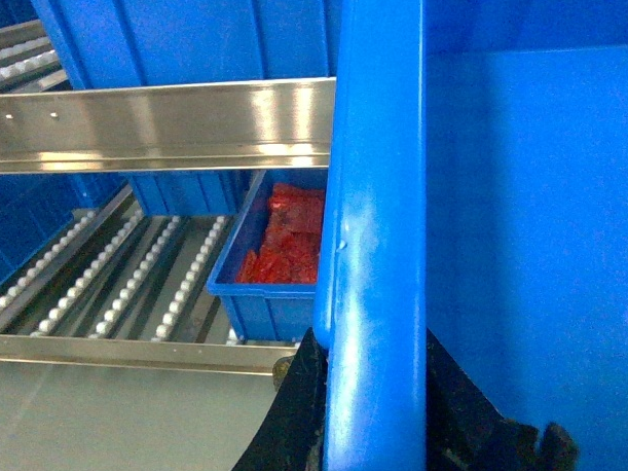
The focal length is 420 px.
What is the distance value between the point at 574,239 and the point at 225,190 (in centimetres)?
109.6

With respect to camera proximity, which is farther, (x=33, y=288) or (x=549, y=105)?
(x=33, y=288)

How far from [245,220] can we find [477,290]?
0.811 metres

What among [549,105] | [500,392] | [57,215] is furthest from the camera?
[57,215]

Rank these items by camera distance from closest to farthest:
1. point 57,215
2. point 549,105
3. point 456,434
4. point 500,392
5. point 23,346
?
point 456,434, point 500,392, point 549,105, point 23,346, point 57,215

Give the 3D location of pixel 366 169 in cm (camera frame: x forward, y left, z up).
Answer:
(7.8, -1.0, 1.2)

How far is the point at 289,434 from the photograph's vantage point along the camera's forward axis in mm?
61

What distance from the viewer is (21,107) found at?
0.520 m

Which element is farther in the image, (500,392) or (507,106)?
(507,106)

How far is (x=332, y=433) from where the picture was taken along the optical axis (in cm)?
6.5

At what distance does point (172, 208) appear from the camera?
1.301 meters

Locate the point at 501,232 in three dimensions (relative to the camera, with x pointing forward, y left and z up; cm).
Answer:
(22.8, -10.4, 0.1)

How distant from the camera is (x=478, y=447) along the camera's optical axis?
59 millimetres

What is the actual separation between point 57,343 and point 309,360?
3.484ft

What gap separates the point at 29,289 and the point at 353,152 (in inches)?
49.42

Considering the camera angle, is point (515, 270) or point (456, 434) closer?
point (456, 434)

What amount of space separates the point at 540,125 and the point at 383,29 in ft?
0.661

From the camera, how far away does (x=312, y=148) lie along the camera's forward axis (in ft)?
1.543

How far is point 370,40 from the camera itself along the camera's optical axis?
0.086 meters

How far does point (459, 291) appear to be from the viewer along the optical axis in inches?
8.31

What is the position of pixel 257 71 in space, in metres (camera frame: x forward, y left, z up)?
(0.458, 0.061, 0.178)

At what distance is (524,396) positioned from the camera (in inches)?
7.66

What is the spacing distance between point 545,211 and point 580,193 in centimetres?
2.2
